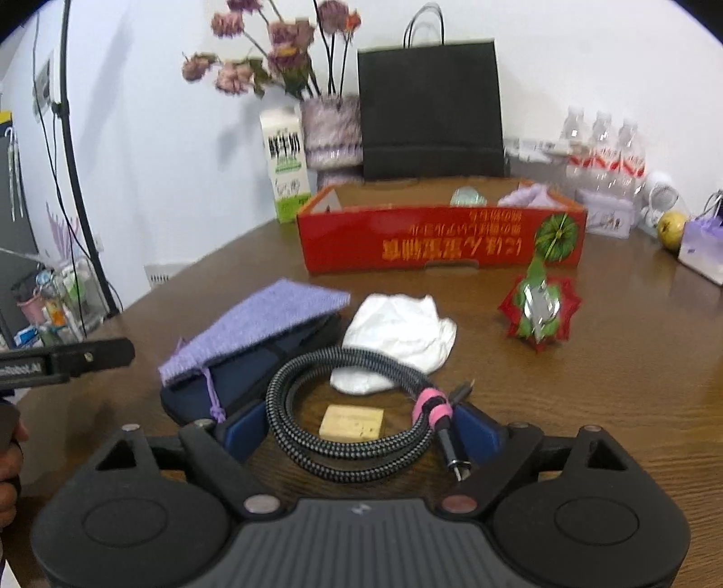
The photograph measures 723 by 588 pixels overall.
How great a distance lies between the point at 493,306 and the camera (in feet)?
0.920

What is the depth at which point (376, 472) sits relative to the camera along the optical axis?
0.394 ft

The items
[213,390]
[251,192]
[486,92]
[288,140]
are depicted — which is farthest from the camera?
[251,192]

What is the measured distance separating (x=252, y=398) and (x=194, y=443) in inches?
3.98

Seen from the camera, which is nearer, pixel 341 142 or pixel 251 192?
pixel 341 142

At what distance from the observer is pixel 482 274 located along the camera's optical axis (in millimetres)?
337

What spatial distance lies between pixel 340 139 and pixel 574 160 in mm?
437

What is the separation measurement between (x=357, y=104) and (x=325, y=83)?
0.467 feet

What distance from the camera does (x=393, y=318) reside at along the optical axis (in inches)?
9.96

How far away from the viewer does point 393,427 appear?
17.9 cm

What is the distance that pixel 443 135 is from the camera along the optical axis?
1.635ft

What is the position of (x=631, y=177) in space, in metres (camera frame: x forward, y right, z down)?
(0.439, 0.514, -0.285)

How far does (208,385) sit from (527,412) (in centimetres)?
18.5

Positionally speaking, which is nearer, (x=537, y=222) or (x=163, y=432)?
(x=163, y=432)

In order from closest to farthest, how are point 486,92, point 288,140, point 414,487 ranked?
point 414,487 → point 486,92 → point 288,140

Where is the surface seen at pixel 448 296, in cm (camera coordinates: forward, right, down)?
(30.2, 7.8, -2.7)

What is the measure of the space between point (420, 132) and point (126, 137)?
1.042 m

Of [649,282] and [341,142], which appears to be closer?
[649,282]

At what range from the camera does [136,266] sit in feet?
3.758

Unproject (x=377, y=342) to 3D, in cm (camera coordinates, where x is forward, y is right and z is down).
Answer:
(22.4, 1.0, 1.1)

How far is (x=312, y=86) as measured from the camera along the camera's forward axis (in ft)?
1.750

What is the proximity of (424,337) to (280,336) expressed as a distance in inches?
3.78

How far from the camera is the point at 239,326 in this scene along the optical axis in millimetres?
228
